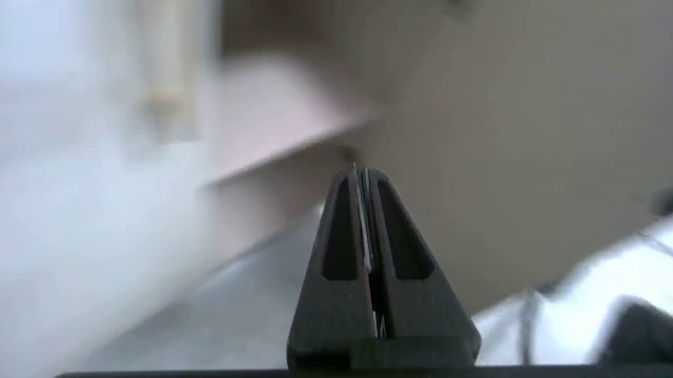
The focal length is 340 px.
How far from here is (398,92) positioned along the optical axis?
64.6cm

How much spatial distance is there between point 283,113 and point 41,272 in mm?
370

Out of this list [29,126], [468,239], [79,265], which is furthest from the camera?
[468,239]

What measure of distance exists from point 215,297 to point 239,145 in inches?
17.70

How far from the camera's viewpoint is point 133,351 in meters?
0.671

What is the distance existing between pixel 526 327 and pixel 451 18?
83.8cm

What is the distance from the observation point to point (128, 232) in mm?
426

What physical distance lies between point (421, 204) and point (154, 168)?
1.720 ft

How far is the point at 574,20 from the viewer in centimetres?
41.4

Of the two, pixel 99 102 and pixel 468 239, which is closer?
pixel 99 102

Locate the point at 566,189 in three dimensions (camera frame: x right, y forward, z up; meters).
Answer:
(0.356, 0.521, 0.006)

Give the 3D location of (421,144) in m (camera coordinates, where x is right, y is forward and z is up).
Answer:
(0.163, 0.650, 0.093)

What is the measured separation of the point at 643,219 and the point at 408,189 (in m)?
0.383

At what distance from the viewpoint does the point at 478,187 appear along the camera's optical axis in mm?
619

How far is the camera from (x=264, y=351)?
2.452 ft

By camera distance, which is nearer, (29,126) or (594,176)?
(29,126)

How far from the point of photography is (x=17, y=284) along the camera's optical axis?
1.159 feet

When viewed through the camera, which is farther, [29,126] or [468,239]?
[468,239]

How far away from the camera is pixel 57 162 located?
0.950 feet

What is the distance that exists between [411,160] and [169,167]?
0.450 meters

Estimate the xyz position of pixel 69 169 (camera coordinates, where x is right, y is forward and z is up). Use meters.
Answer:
(-0.238, 0.303, 0.021)

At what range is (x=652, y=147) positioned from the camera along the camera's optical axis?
0.426m

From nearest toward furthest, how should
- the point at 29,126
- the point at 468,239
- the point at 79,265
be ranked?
1. the point at 29,126
2. the point at 79,265
3. the point at 468,239
